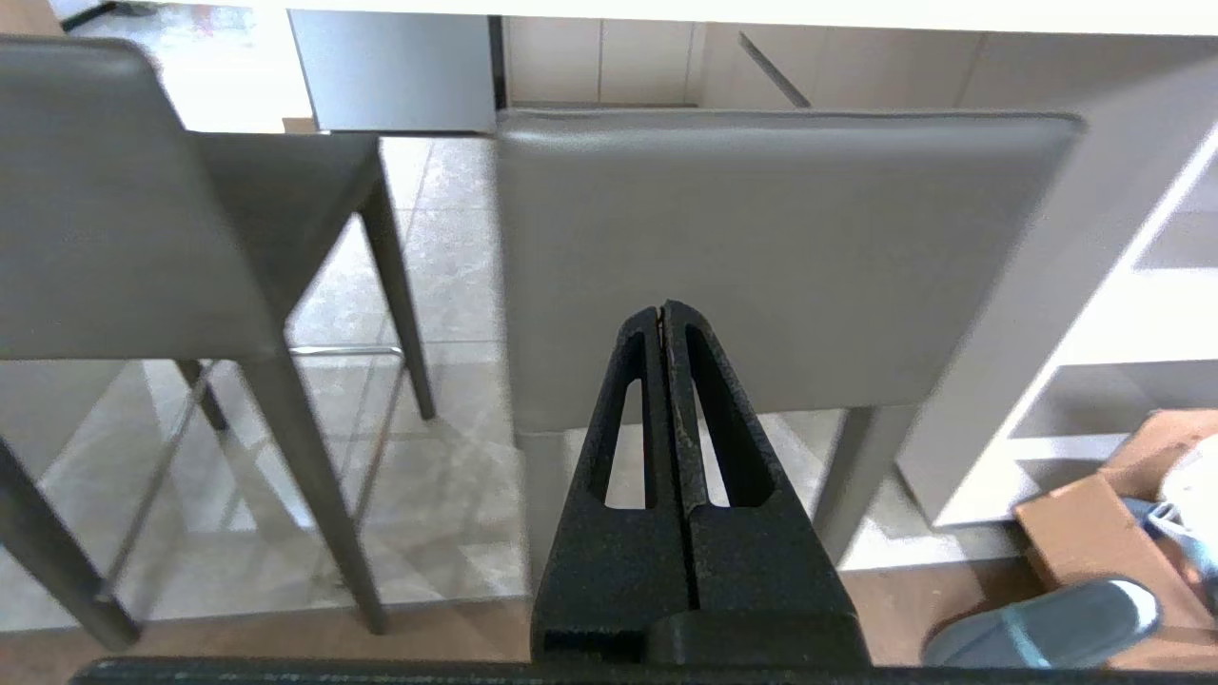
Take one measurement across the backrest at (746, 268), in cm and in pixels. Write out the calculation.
Physical span ≈ 36.1 cm
Edge pixels: (503, 271), (1002, 265)
Span in pixels = sqrt((1002 - 503)^2 + (271 - 265)^2) = 499 px
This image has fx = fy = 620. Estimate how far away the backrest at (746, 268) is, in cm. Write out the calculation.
Depth = focal length * physical span / span in pixels = 620 * 36.1 / 499 = 44.9 cm
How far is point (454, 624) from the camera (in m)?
0.916
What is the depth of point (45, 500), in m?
0.718
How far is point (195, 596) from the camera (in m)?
0.924
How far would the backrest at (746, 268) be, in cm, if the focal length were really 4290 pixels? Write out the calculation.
Depth = focal length * physical span / span in pixels = 4290 * 36.1 / 499 = 310.4 cm
